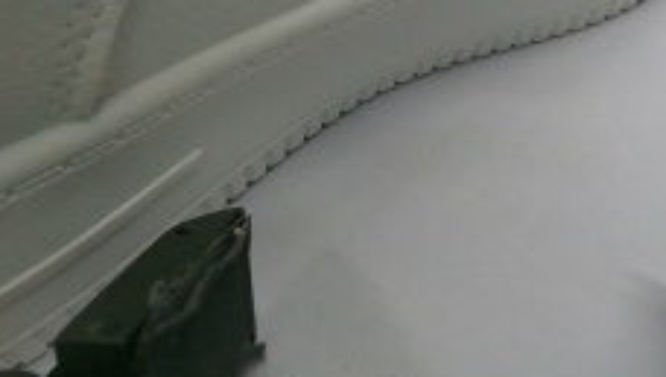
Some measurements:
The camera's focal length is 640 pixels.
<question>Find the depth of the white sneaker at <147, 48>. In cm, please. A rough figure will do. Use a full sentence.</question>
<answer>The white sneaker at <147, 48> is at a depth of 9 cm.</answer>
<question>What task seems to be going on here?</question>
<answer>The gripper seems to be reaching for or handling a white shoe.</answer>
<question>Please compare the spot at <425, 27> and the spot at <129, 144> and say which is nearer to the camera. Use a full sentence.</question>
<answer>Between the spot at <425, 27> and the spot at <129, 144>, the lens is nearest to the spot at <129, 144>.</answer>
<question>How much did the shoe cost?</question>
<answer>Can't tell from the photo.</answer>
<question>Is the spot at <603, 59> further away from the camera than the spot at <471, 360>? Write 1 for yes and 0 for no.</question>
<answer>1</answer>
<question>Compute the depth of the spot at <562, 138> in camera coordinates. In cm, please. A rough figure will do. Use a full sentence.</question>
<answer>The camera depth at the spot at <562, 138> is 13 cm.</answer>
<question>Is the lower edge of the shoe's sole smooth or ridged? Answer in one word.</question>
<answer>Ridged</answer>
